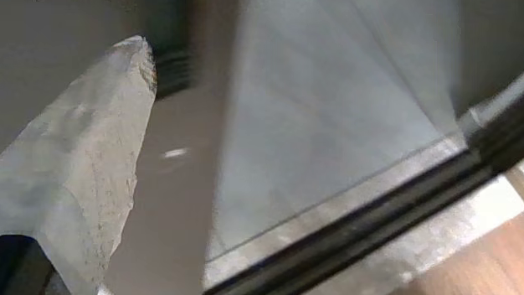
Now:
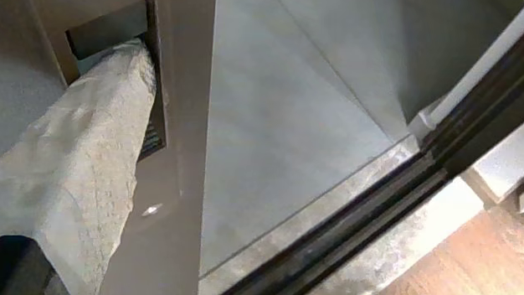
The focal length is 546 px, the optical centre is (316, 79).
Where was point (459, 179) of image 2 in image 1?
[504, 179]
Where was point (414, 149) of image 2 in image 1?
[461, 145]
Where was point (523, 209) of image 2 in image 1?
out of view
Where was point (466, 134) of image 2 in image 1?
[517, 133]
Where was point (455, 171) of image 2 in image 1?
[500, 170]
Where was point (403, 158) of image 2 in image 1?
[450, 152]
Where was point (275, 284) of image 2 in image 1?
[319, 255]
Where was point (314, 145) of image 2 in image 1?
[365, 129]
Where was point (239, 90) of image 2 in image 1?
[299, 69]
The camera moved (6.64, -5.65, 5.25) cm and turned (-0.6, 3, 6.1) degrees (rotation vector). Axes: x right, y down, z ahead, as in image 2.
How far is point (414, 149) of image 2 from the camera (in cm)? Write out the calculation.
Same point in image 1: (461, 145)
Lens distortion: small
Corrected for the turn = (461, 145) rotated by (0.6, -3, -6.1) degrees = (436, 124)
Disparity in y = 124 - 149 = -25 px
Pixels from centre = 124 - 79 = 45 px
Depth = (focal length * move down - pixels from centre * move ahead) / disparity = (546 * (-5.65) - 45 * 5.25) / (-25) = (-3084.9 - 236.25) / (-25) = -3321.15 / (-25) = 132.8 cm
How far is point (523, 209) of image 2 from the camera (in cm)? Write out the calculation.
Same point in image 1: out of view, so can't triangulate
Estimated depth ~ 123.8 cm
